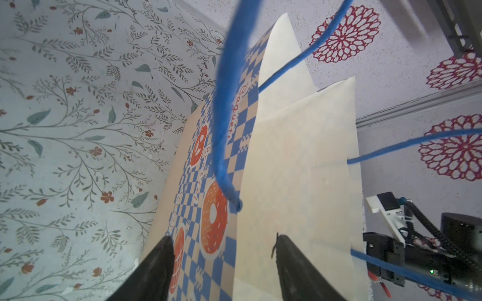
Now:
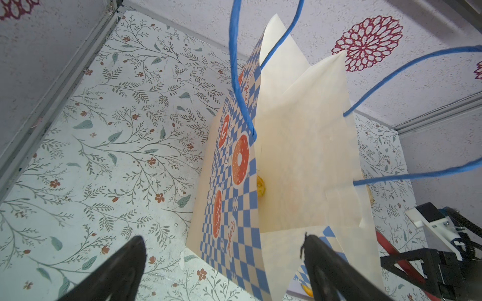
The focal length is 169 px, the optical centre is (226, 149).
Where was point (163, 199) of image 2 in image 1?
[111, 199]
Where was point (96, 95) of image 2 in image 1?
[3, 54]
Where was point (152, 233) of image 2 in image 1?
[97, 240]
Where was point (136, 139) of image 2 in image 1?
[73, 122]
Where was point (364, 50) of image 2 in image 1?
[342, 42]
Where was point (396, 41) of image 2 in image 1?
[372, 37]
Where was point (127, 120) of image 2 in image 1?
[59, 94]
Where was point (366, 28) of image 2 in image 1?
[348, 18]
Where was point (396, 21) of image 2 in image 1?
[376, 15]
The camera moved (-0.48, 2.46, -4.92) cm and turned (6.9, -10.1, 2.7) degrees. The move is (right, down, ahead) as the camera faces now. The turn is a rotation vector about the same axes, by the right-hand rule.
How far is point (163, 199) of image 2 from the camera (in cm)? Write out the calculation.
In image 1: (111, 199)
Lens distortion: small
Without the rotation = (111, 199) rotated by (-6.9, 10.1, -2.7) degrees = (149, 221)
Disparity in y = 221 − 199 = 22 px
Pixels from centre = 221 − 149 = 72 px
Depth = (focal length × move down − pixels from centre × move ahead) / disparity = (169 × 2.46 − 72 × (-4.92)) / 22 = (415.74 − (-354.24)) / 22 = 769.98 / 22 = 35.0 cm
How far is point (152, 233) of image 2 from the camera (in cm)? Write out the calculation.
In image 1: (97, 240)
Lens distortion: small, but non-square pixels can throw off triangulation
Depth by eye ≈ 32.6 cm
